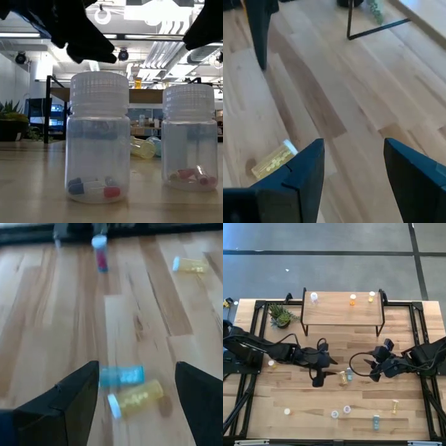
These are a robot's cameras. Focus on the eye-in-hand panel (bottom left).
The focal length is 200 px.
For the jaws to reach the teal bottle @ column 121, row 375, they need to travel 1.2 cm to the left, 7.5 cm down and 12.0 cm forward.
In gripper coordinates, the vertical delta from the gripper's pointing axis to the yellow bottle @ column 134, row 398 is 9.9 cm down.
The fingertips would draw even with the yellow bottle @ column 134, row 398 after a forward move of 10.6 cm.
